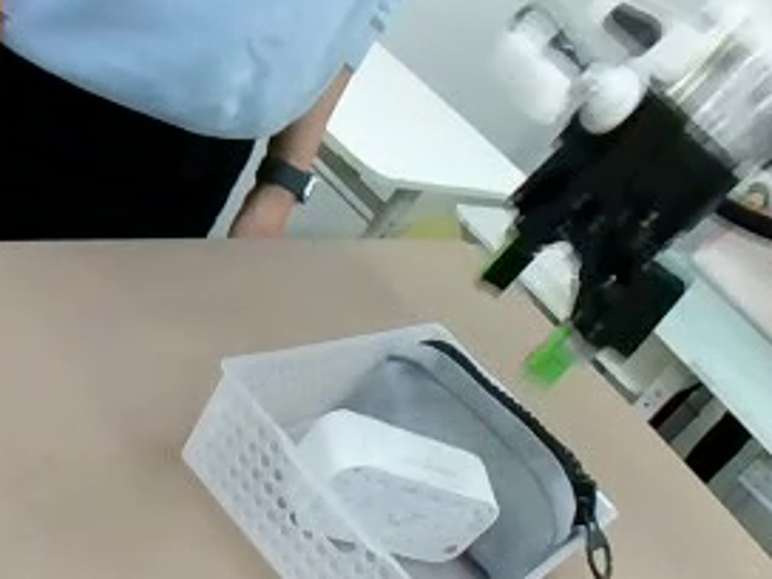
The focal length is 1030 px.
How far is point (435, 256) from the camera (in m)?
1.15
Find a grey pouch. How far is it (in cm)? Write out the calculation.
Pixel: (429, 390)
Opposite edges: (397, 354), (556, 550)
Apparent size = √((556 − 397)² + (550 − 354)²) = 252 px
Actual size ≈ 18.3 cm
Distance = focal length × actual size / apparent size = 1030 × 18.3 / 252 = 74.8 cm
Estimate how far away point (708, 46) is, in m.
0.49
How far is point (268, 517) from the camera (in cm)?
59.7
